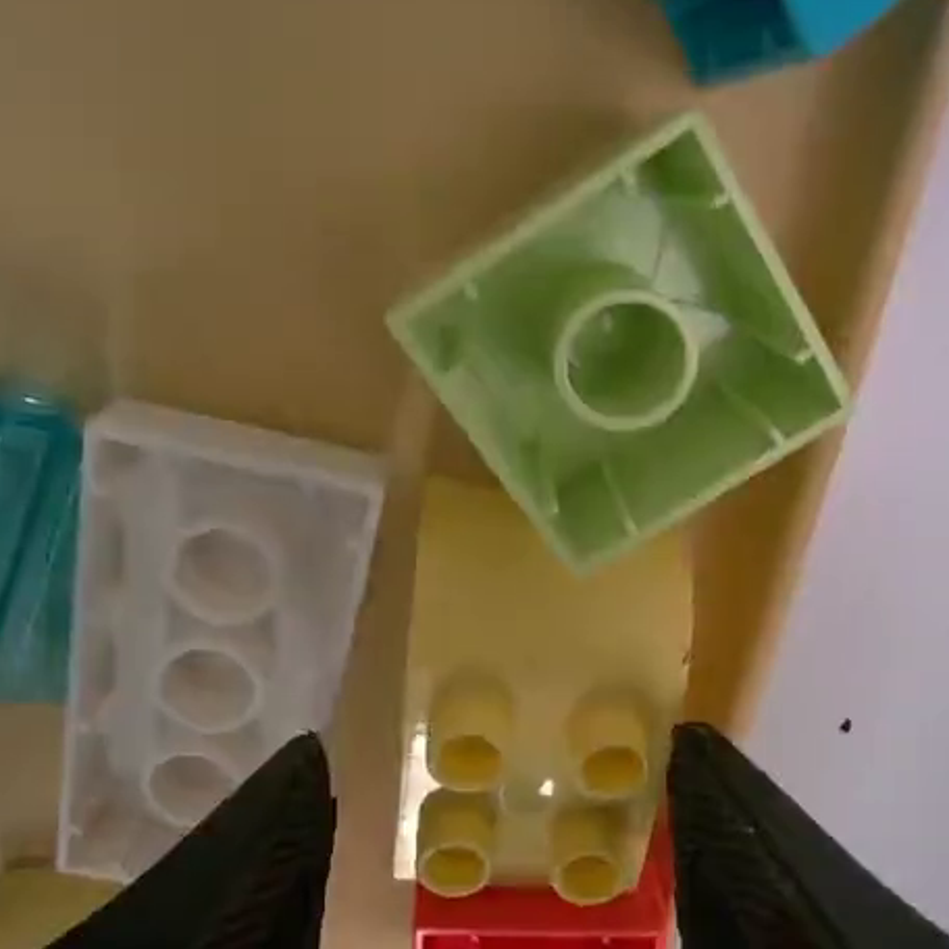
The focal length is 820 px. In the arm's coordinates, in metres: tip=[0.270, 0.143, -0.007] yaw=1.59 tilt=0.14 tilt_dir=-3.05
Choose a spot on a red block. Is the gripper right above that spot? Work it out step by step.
Red block: pixel (548, 931)
Going straight down, the gripper lands at: (504, 773)
Gap right in the picture ~ 0.006 m
Gap up in the picture ~ -0.021 m
Picture right, in the arm's axes = (cos(yaw), sin(yaw)) = (cos(1.59), sin(1.59)) = (-0.019, 1.000)
Picture up, in the arm's axes = (-sin(yaw), cos(yaw)) = (-1.000, -0.019)
Move = gap right * picture right + gap up * picture up = 0.006 * (-0.019, 1.000) + (-0.021) * (-1.000, -0.019) = (0.021, 0.006) m
New position = tip + move = (0.270, 0.143) + (0.021, 0.006) = (0.291, 0.149) m
Distance to move = sqrt(0.021**2 + 0.006**2) = 0.022 m
Lined up (within 0.02 m)? 0.022 >= 0.02, so no
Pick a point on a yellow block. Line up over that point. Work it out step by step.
Yellow block: pixel (548, 594)
Going straight down, the gripper lands at: (504, 773)
Gap right in the picture ~ 0.005 m
Gap up in the picture ~ 0.022 m
Picture right, in the arm's axes = (cos(yaw), sin(yaw)) = (cos(1.59), sin(1.59)) = (-0.019, 1.000)
Picture up, in the arm's axes = (-sin(yaw), cos(yaw)) = (-1.000, -0.019)
Move = gap right * picture right + gap up * picture up = 0.005 * (-0.019, 1.000) + 0.022 * (-1.000, -0.019) = (-0.022, 0.005) m
New position = tip + move = (0.270, 0.143) + (-0.022, 0.005) = (0.248, 0.148) m
Distance to move = sqrt((-0.022)**2 + 0.005**2) = 0.023 m
Lined up before moving (within 0.02 m)? 0.023 >= 0.02, so no
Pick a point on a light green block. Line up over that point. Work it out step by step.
Light green block: pixel (733, 304)
Going straight down, the gripper lands at: (504, 773)
Gap right in the picture ~ 0.022 m
Gap up in the picture ~ 0.054 m
Picture right, in the arm's axes = (cos(yaw), sin(yaw)) = (cos(1.59), sin(1.59)) = (-0.019, 1.000)
Picture up, in the arm's axes = (-sin(yaw), cos(yaw)) = (-1.000, -0.019)
Move = gap right * picture right + gap up * picture up = 0.022 * (-0.019, 1.000) + 0.054 * (-1.000, -0.019) = (-0.054, 0.021) m
New position = tip + move = (0.270, 0.143) + (-0.054, 0.021) = (0.216, 0.164) m
Distance to move = sqrt((-0.054)**2 + 0.021**2) = 0.058 m
Lined up before moving (within 0.02 m)? 0.058 >= 0.02, so no
